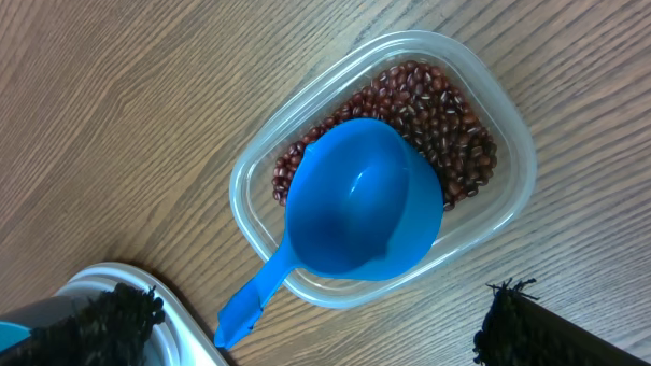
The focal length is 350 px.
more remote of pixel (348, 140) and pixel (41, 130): pixel (41, 130)
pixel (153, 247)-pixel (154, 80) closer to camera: pixel (154, 80)
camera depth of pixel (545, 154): 9.0 inches
